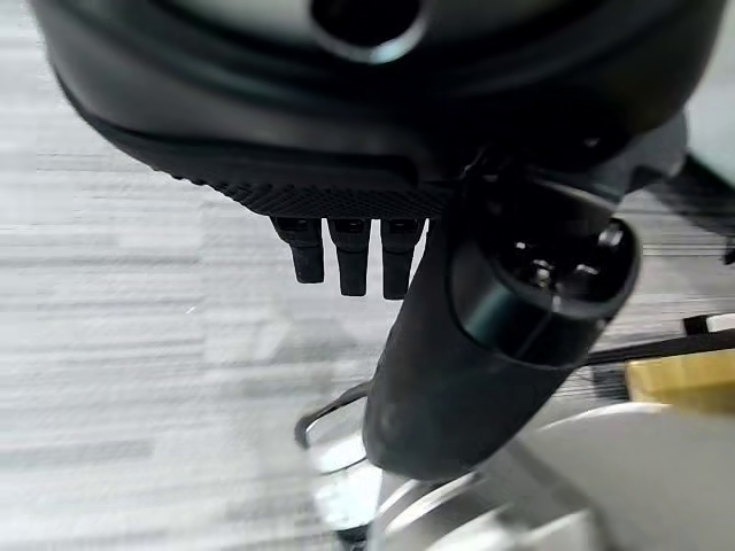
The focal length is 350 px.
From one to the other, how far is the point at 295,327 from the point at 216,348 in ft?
0.39

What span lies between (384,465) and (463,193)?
82mm

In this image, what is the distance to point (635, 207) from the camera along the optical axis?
727mm

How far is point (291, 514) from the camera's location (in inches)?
19.50

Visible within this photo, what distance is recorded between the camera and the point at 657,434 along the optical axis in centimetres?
15.1

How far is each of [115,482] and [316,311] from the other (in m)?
0.35

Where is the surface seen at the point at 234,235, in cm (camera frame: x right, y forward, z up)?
(-24.1, 55.7, 8.7)

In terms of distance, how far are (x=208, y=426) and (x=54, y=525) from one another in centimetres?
22.2

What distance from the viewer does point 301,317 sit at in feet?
1.80

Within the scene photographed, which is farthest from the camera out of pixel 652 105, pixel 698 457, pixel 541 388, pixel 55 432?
pixel 55 432

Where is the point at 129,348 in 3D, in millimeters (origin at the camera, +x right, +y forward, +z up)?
(-367, 495, -85)

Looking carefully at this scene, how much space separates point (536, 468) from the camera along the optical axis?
12.8 cm

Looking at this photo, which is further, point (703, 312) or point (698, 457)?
point (703, 312)

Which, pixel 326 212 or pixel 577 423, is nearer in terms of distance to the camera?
pixel 326 212

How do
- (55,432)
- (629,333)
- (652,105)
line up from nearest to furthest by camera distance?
(652,105) < (55,432) < (629,333)

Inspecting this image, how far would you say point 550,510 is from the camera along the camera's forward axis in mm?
113

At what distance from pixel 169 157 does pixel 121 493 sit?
1.959ft

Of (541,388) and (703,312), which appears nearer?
(541,388)

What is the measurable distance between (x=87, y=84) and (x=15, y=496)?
26.13 inches

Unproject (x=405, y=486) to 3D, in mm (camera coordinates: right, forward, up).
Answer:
(9, 141, -81)

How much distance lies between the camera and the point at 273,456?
506 millimetres

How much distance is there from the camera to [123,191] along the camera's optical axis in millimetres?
539

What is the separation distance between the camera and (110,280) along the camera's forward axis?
0.51 meters
